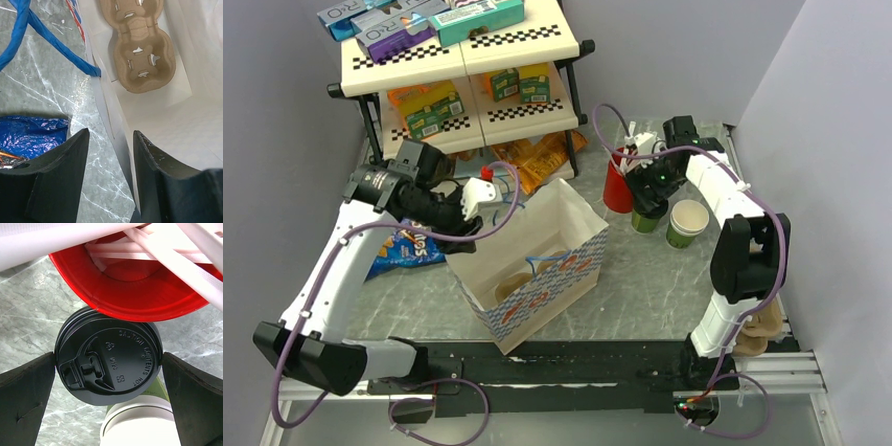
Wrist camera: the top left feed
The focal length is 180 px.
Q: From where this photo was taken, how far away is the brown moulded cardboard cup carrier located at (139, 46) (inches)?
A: 12.3
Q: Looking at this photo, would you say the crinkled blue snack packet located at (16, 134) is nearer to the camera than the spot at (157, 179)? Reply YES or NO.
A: NO
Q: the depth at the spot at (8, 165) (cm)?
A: 35.6
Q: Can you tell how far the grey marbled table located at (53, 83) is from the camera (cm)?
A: 37.0
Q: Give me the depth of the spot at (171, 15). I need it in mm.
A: 336
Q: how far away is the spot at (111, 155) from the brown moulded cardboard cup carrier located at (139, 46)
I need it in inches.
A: 9.3
